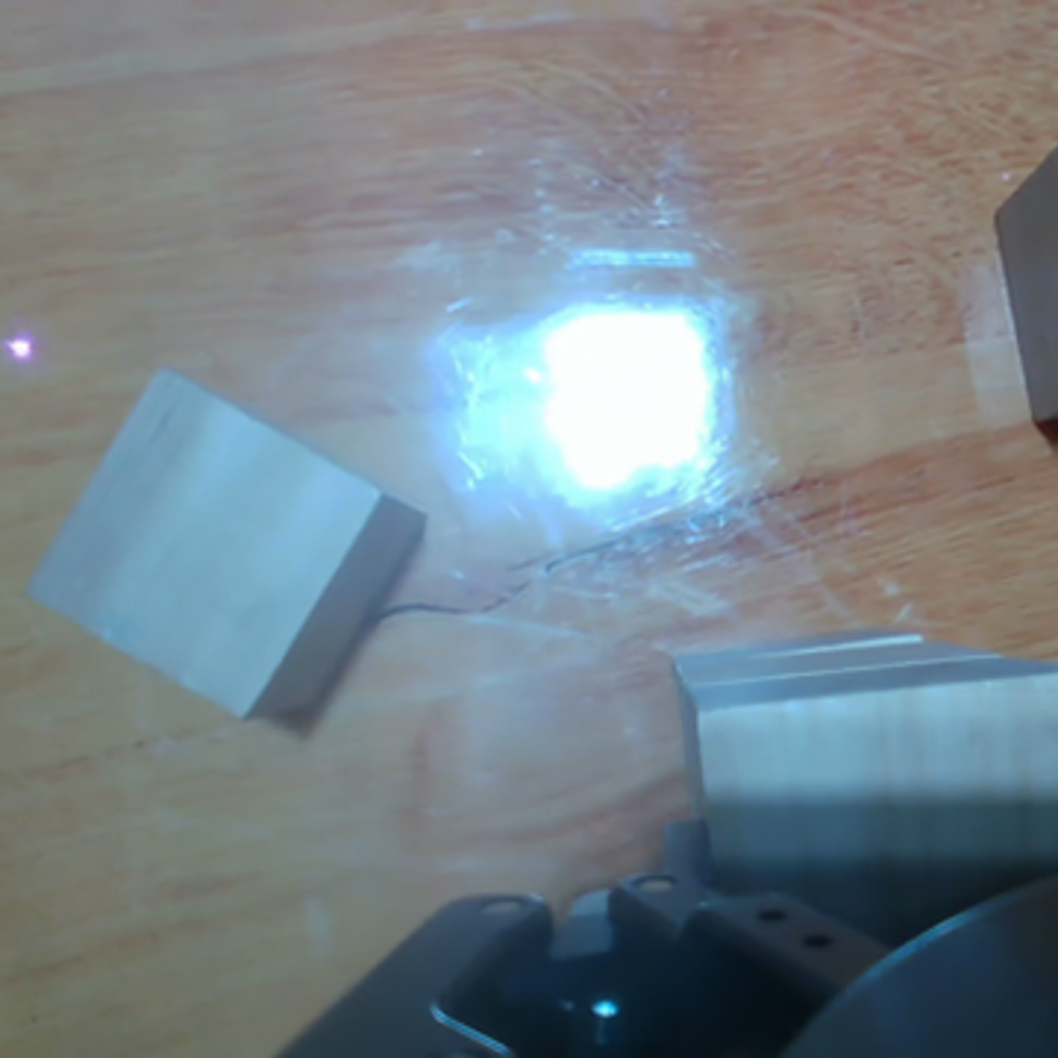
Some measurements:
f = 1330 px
> Measure the width of the block at (230,548) from the image.
75mm.
> Range to the block at (230,548)?
303mm.
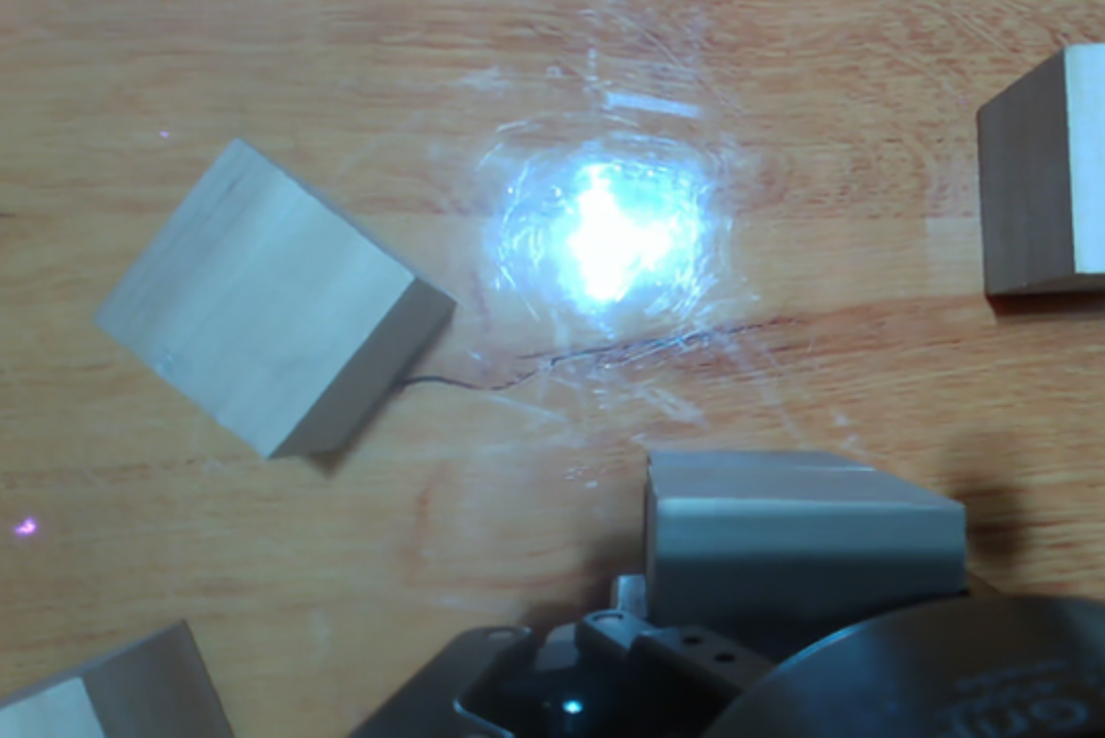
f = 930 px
> Range to the block at (268,307)?
238mm.
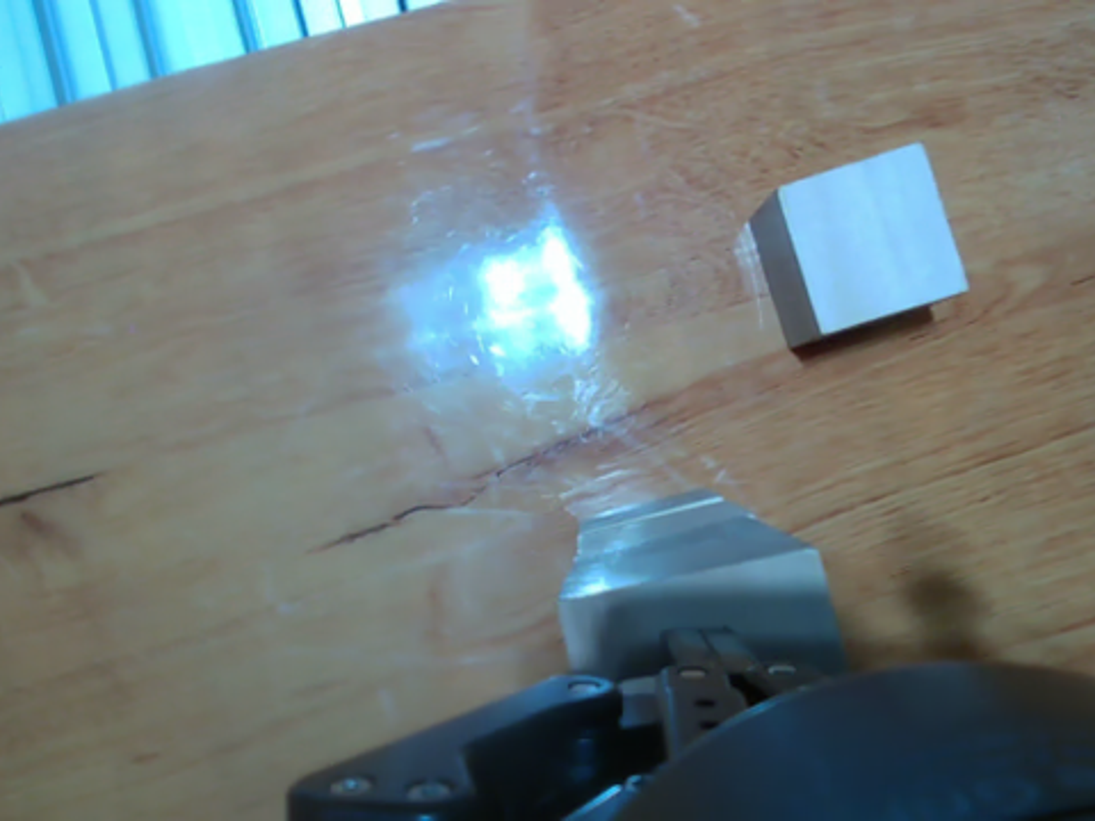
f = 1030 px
> Range to the block at (849,226)?
398mm.
